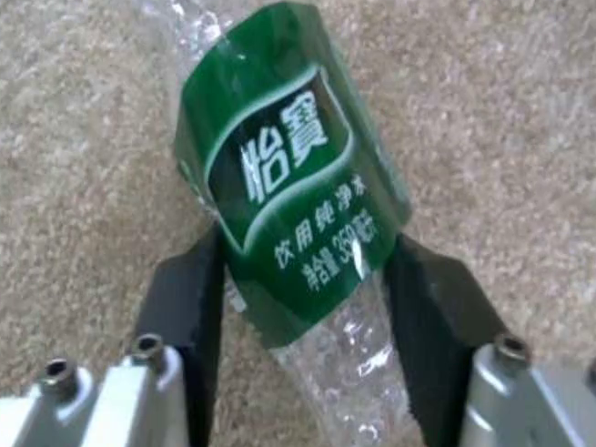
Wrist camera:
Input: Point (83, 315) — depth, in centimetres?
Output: 14.8
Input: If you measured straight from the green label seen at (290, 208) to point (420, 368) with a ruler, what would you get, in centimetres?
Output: 4.2
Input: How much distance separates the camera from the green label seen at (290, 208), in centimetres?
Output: 11.1
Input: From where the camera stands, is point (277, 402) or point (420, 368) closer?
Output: point (420, 368)
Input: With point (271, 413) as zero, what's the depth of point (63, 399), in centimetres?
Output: -7.1
